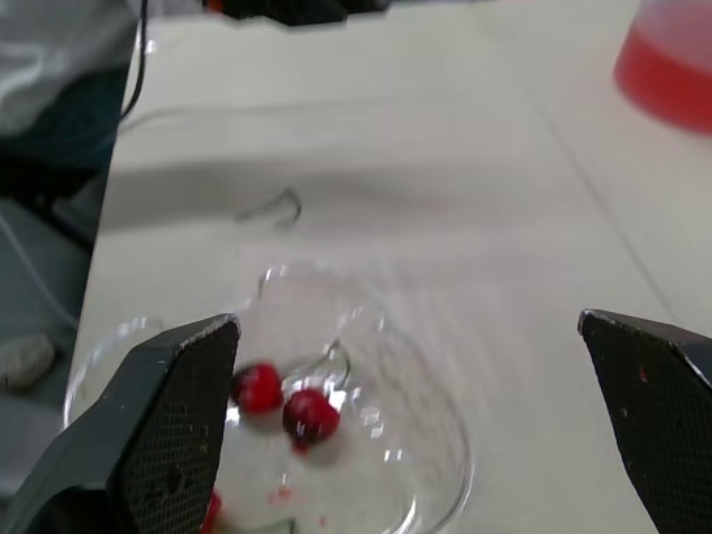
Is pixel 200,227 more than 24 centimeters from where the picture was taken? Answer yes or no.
Yes
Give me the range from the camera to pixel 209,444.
The distance between the lens and pixel 209,444 is 8.0 centimeters.
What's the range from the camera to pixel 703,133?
Pixel 703,133 is at a depth of 45.1 centimeters.
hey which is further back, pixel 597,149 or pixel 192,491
Depth comparison of pixel 597,149 and pixel 192,491: the farther is pixel 597,149.
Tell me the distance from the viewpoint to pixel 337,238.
Pixel 337,238 appears at a camera distance of 39.1 centimeters.
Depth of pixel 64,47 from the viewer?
Pixel 64,47 appears at a camera distance of 77.7 centimeters.
